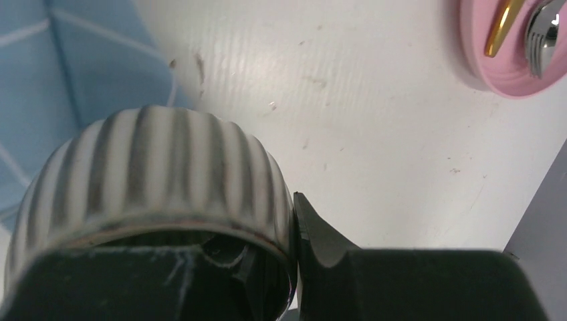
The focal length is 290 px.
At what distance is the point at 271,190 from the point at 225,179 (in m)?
0.020

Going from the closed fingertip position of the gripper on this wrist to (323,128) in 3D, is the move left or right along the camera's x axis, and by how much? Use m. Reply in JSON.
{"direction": "right", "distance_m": 0.033}

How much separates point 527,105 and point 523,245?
1.093ft

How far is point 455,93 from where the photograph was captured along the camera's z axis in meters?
0.272

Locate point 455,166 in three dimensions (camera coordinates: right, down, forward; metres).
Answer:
(0.192, 0.004, 0.319)

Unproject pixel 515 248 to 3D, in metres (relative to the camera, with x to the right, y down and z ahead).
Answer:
(0.434, 0.159, 0.532)

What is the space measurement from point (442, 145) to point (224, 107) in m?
0.229

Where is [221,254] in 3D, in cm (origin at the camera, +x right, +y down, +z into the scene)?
(-1.6, 2.3, 7.3)

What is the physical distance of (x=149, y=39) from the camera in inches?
6.10

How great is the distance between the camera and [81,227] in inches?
2.83

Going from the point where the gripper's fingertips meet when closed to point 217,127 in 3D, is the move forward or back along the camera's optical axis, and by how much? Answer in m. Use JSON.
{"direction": "back", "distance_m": 0.051}

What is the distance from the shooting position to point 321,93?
216 mm

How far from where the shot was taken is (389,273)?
3.2cm

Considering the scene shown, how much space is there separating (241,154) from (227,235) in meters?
0.027

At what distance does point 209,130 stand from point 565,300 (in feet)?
2.174

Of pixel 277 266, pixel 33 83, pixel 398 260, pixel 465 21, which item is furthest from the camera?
pixel 465 21

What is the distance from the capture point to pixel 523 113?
1.076 feet

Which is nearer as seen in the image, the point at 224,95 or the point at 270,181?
the point at 270,181

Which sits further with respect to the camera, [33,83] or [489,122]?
[489,122]

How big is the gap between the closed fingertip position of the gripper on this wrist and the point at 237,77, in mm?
88

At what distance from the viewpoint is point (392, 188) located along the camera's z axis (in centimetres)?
29.0

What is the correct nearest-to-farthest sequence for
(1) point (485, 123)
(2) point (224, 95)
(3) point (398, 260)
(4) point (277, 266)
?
(3) point (398, 260) → (4) point (277, 266) → (2) point (224, 95) → (1) point (485, 123)

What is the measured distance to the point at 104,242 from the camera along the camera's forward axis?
73 millimetres

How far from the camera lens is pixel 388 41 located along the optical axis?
0.725 feet

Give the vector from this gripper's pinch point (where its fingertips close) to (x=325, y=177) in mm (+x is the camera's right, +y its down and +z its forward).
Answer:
(38, -5, 101)

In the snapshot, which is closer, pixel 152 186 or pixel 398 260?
pixel 398 260

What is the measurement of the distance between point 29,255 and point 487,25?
13.15 inches
